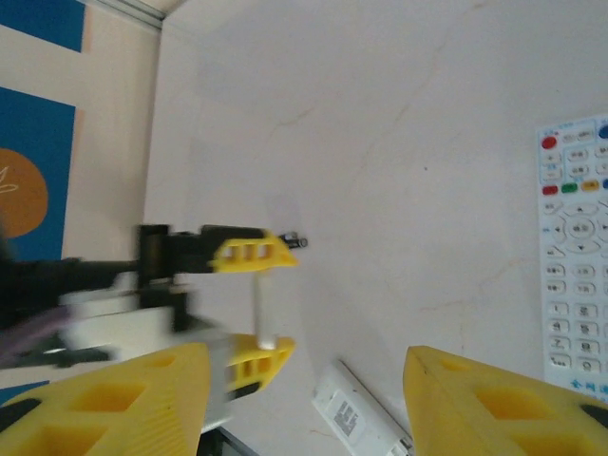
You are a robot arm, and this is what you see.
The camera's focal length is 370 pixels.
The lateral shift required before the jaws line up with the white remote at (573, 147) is 17.0 cm to the right.
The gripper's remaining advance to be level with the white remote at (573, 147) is 16.6 cm.
